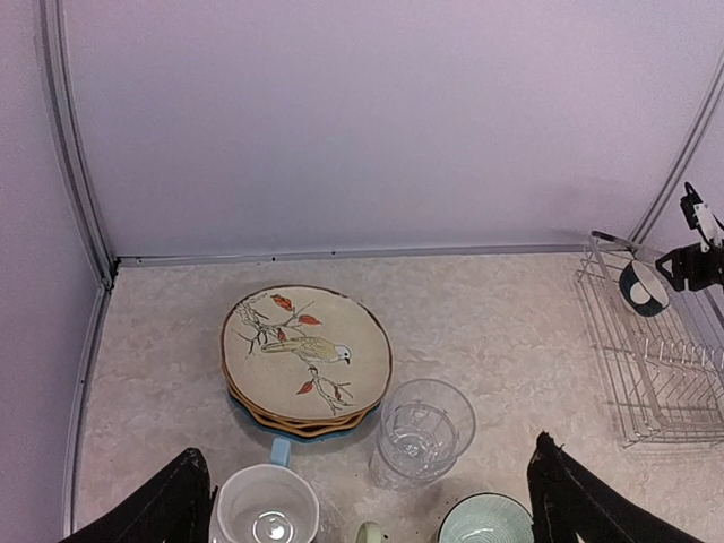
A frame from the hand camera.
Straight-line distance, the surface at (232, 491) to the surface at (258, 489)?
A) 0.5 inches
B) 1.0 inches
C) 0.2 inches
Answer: B
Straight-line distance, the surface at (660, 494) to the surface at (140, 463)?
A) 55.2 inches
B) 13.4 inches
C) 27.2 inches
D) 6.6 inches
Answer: C
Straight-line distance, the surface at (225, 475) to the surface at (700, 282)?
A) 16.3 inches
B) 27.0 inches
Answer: B
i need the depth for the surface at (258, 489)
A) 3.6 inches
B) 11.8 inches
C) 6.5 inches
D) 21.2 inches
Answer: B
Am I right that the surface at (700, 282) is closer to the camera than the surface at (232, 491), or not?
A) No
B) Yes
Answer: A
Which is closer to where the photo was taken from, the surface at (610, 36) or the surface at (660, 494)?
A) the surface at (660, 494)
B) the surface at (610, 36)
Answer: A
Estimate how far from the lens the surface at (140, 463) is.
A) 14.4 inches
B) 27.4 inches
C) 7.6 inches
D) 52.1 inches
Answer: A
